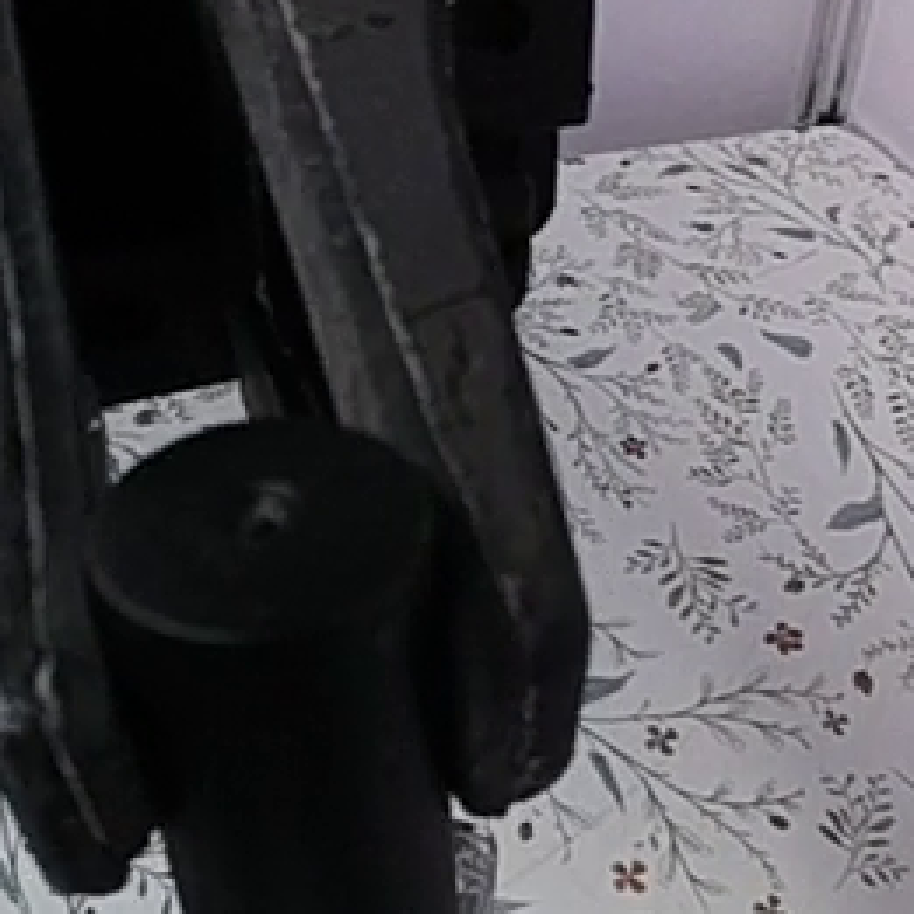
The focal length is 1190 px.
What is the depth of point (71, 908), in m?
0.401
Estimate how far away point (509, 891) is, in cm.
40.4
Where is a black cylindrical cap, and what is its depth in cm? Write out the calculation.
Position in the image: (264, 555)
Opposite edges: (143, 754), (426, 739)
Size in pixels = √((426 - 143)² + (754 - 739)²) = 283 px
Real size ≈ 1.2 cm
Distance from the camera = focal length · real size / size in pixels = 1190 · 1.2 / 283 = 5.0 cm
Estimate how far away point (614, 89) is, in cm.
80.6
